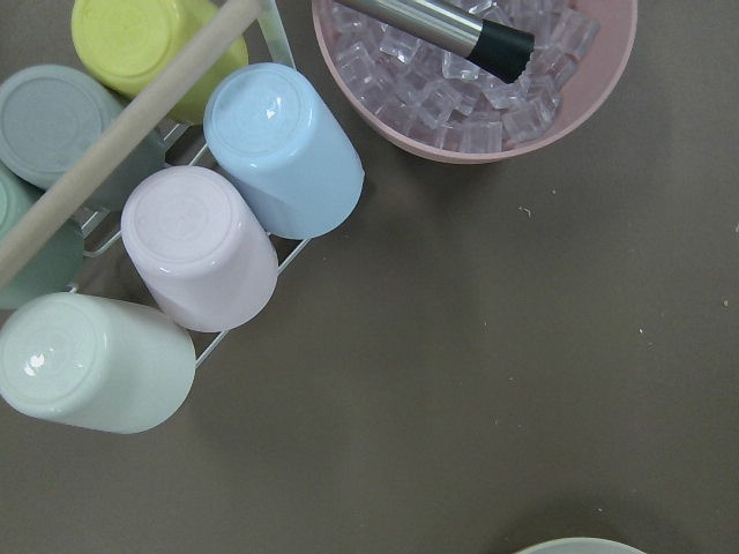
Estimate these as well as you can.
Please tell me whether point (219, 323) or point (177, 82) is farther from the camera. point (219, 323)
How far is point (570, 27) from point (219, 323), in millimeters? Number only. 306
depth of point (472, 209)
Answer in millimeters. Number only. 413
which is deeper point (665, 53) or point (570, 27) point (665, 53)
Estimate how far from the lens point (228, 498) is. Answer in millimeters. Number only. 394
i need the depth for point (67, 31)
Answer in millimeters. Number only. 416
